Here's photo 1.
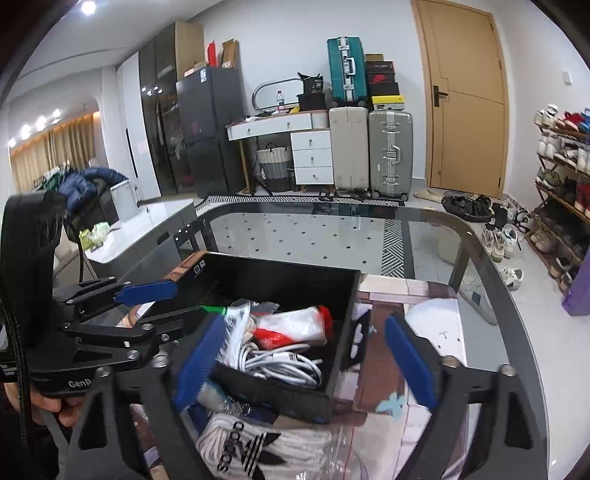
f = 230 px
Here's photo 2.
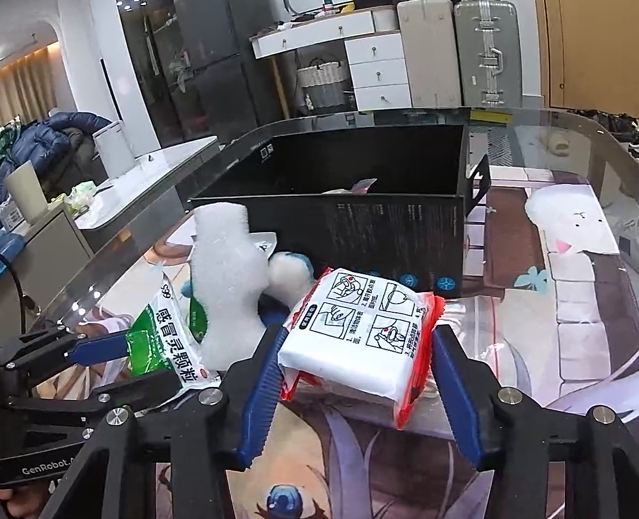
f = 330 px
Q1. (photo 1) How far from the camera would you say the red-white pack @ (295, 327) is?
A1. In camera coordinates, the red-white pack @ (295, 327) has a depth of 19 centimetres.

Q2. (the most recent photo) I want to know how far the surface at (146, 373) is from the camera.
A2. From where the picture was taken, the surface at (146, 373) is about 16 centimetres away.

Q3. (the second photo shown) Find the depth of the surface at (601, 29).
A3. The surface at (601, 29) lies at roughly 113 centimetres from the camera.

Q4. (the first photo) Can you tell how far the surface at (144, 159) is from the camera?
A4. Measured from the camera, the surface at (144, 159) is 230 centimetres away.

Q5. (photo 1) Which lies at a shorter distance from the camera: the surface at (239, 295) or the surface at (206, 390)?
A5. Depth-wise, of the surface at (239, 295) and the surface at (206, 390), the nearer is the surface at (206, 390).

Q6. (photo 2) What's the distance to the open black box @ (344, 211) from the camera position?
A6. The z-distance from the camera to the open black box @ (344, 211) is 17 centimetres.

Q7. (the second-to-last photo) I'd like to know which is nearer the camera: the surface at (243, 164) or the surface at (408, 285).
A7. Of the surface at (243, 164) and the surface at (408, 285), the lower depth value goes to the surface at (408, 285).

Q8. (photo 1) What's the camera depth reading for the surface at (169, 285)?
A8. Seen from the camera, the surface at (169, 285) lies at a depth of 17 centimetres.

